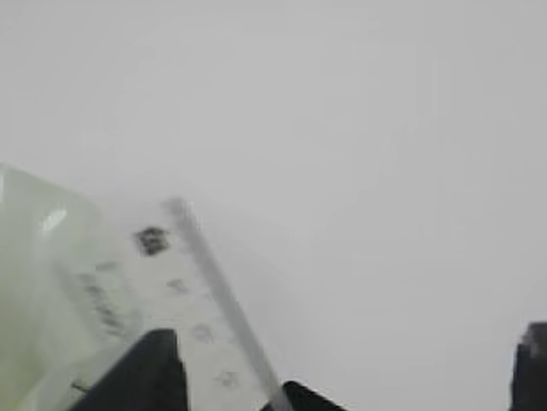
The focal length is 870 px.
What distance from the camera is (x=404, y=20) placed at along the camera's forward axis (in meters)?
0.57

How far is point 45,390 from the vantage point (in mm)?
283

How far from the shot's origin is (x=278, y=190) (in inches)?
16.88

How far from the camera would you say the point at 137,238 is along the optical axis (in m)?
0.41

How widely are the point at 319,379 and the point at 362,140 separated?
0.17 m

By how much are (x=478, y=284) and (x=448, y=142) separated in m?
0.11

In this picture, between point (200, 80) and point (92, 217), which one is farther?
point (200, 80)

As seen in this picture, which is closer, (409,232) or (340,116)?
(409,232)

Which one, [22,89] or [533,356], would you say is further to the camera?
[22,89]

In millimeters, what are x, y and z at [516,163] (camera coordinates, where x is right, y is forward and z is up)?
(121, 424, 21)

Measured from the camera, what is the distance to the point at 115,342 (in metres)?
0.33

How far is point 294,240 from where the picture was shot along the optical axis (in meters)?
0.40

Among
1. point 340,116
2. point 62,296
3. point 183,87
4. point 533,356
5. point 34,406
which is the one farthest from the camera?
point 183,87

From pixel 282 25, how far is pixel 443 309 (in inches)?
11.51

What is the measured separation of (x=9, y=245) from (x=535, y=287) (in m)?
0.22

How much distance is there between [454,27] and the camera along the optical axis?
55.6cm

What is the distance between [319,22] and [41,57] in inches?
7.17

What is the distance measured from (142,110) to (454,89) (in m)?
0.18

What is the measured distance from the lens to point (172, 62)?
0.55 meters

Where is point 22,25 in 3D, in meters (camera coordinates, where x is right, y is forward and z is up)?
(-0.174, 0.622, 0.126)

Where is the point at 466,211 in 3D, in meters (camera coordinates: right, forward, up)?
(0.090, 0.399, -0.003)

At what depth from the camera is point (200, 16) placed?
606 mm

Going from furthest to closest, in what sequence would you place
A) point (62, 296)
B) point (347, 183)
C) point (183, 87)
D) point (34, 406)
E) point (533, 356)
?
point (183, 87) > point (347, 183) > point (62, 296) > point (34, 406) > point (533, 356)
